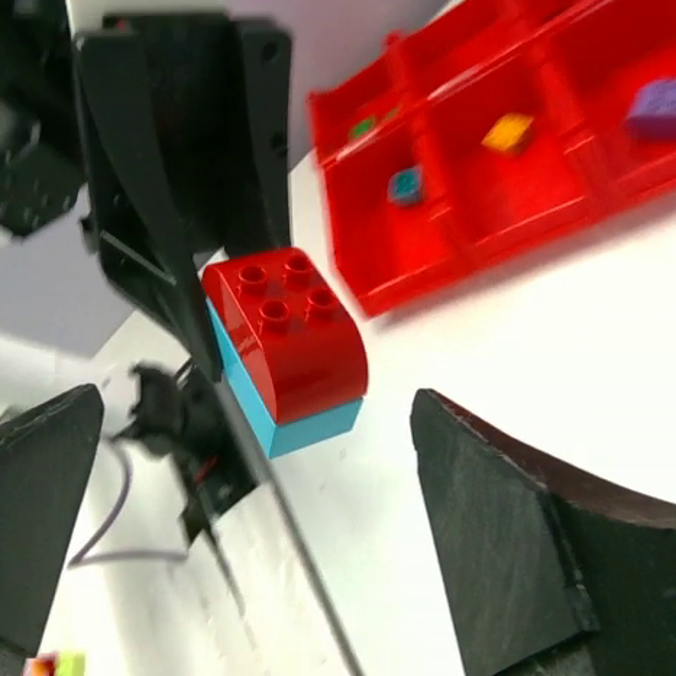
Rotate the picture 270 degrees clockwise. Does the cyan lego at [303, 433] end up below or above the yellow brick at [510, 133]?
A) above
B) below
B

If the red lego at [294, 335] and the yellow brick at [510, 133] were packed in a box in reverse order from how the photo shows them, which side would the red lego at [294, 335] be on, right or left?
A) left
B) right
B

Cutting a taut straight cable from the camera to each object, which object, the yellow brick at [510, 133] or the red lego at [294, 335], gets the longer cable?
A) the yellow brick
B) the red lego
A

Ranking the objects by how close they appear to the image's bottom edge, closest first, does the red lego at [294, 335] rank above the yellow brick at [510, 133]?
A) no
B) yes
B

